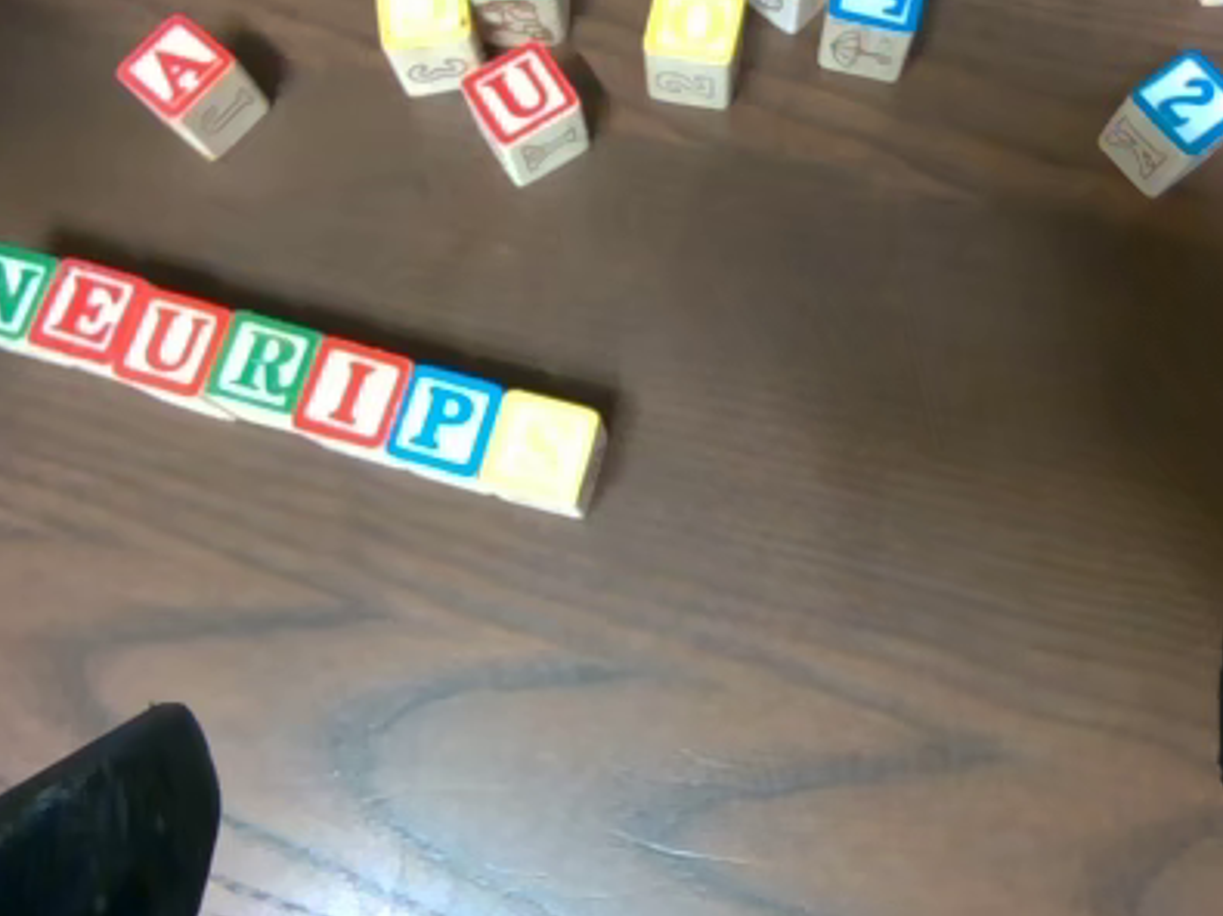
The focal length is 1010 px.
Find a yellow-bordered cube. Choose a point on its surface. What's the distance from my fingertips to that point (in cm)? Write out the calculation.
Where the fingertips would meet: pixel (693, 778), depth ≈ 9.5 cm
Yellow-bordered cube: pixel (695, 7), depth ≈ 33.1 cm
Ahead = object depth − fingertip depth = 33.1 − 9.5 = 23.6 cm
Right of the fingertips ≈ 0.0 cm
Down from the fingertips ≈ -16.8 cm
Straight-line distance = √(ahead² + right² + down²) = √(23.6² + 0.0² + (-16.8)²) = 29.0 cm
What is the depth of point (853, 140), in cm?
35.5
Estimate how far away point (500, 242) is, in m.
0.347
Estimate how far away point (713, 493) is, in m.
0.326
